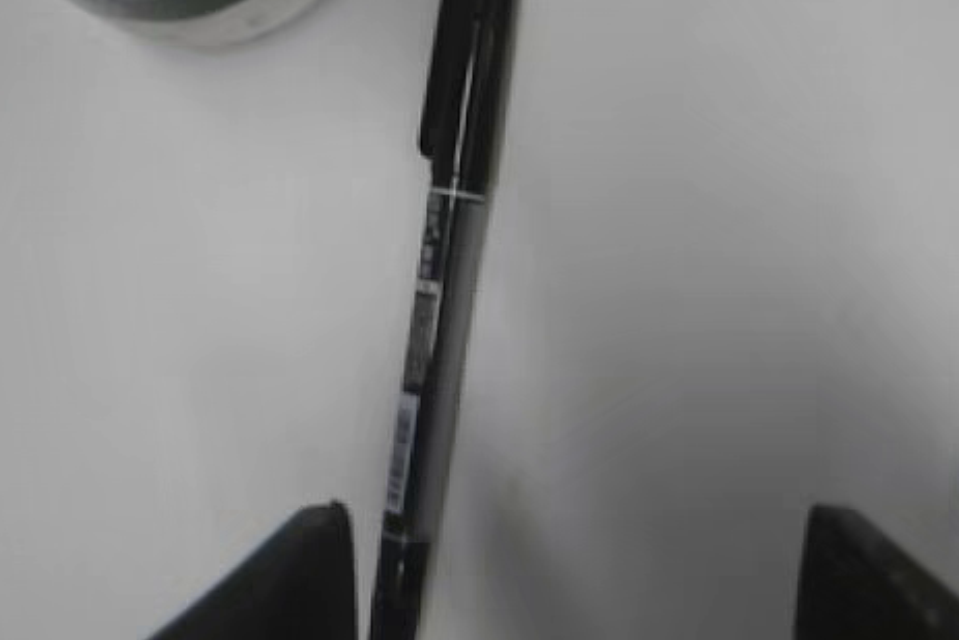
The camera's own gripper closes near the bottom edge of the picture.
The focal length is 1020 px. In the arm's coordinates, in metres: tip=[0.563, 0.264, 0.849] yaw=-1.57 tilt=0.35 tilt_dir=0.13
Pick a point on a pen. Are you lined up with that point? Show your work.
Pen: pixel (438, 293)
Going straight down, the gripper lands at: (585, 490)
Offset right in the image ≈ -0.026 m
Offset up in the image ≈ 0.037 m
Image right, in the arm's axes = (cos(yaw), sin(yaw)) = (cos(-1.57), sin(-1.57)) = (0.001, -1.000)
Image up, in the arm's axes = (-sin(yaw), cos(yaw)) = (1.000, 0.001)
Move = offset right × image right + offset up × image up = -0.026 × (0.001, -1.000) + 0.037 × (1.000, 0.001) = (0.037, 0.026) m
Goal = tip + move = (0.563, 0.264) + (0.037, 0.026) = (0.600, 0.290) m
Length of the move = √(0.037² + 0.026²) = 0.045 m
Lined up (within 0.02 m)? 0.045 ≥ 0.02, so no
